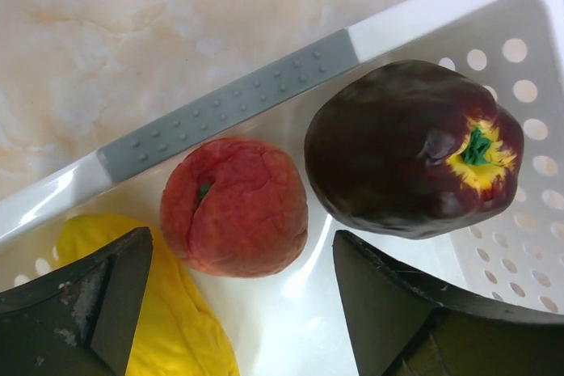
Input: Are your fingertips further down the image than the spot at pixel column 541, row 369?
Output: No.
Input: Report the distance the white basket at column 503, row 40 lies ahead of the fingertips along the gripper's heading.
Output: 0.038 m more.
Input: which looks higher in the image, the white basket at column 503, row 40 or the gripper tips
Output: The white basket at column 503, row 40 is higher in the image.
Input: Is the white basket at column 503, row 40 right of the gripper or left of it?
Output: Right, I think.
